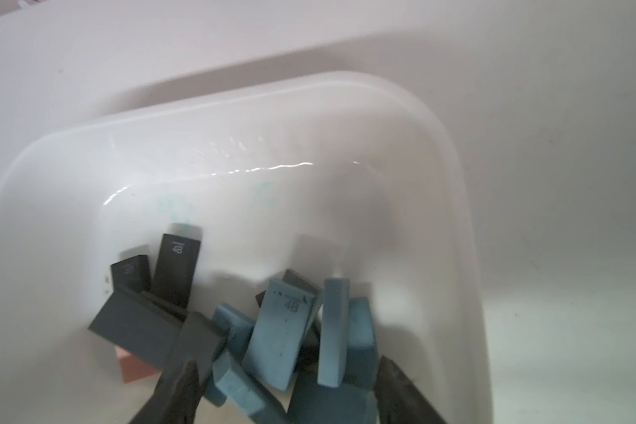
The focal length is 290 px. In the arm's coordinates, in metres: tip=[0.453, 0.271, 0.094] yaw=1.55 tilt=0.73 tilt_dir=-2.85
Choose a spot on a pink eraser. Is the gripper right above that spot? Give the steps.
Pink eraser: pixel (135, 369)
Where the gripper would land: (317, 337)
Error right in the image ≈ -0.113 m
Error up in the image ≈ -0.023 m
Image right, in the arm's axes = (cos(yaw), sin(yaw)) = (cos(1.55), sin(1.55)) = (0.021, 1.000)
Image up, in the arm's axes = (-sin(yaw), cos(yaw)) = (-1.000, 0.021)
Move = error right · image right + error up · image up = -0.113 · (0.021, 1.000) + (-0.023) · (-1.000, 0.021) = (0.021, -0.113) m
Target = tip + move = (0.453, 0.271) + (0.021, -0.113) = (0.474, 0.158) m
Length of the move = √(0.021² + (-0.113)²) = 0.115 m
Lined up (within 0.02 m)? 0.115 ≥ 0.02, so no
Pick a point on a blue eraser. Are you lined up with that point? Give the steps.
Blue eraser: pixel (252, 398)
Where the gripper would land: (317, 337)
Error right in the image ≈ -0.026 m
Error up in the image ≈ -0.023 m
Image right, in the arm's axes = (cos(yaw), sin(yaw)) = (cos(1.55), sin(1.55)) = (0.021, 1.000)
Image up, in the arm's axes = (-sin(yaw), cos(yaw)) = (-1.000, 0.021)
Move = error right · image right + error up · image up = -0.026 · (0.021, 1.000) + (-0.023) · (-1.000, 0.021) = (0.022, -0.026) m
Target = tip + move = (0.453, 0.271) + (0.022, -0.026) = (0.475, 0.245) m
Length of the move = √(0.022² + (-0.026)²) = 0.034 m
Lined up (within 0.02 m)? 0.034 ≥ 0.02, so no
